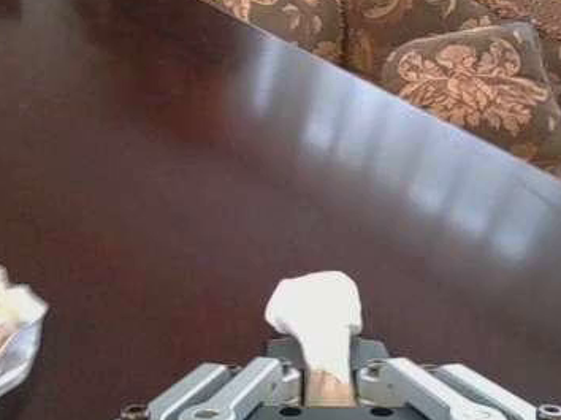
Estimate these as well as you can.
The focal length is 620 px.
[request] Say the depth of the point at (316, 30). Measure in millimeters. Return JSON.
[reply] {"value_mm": 1373}
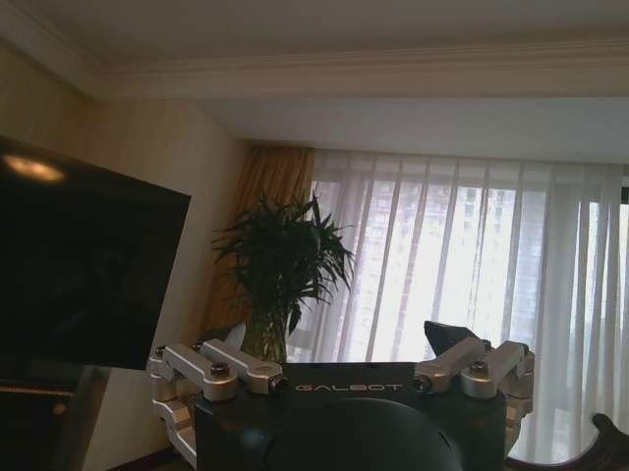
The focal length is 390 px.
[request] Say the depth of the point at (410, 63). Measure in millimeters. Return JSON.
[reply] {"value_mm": 1827}
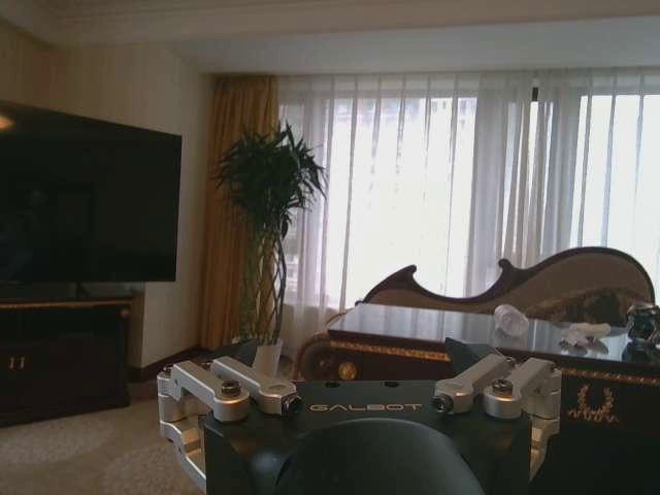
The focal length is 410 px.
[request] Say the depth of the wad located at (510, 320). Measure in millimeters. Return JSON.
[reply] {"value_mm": 998}
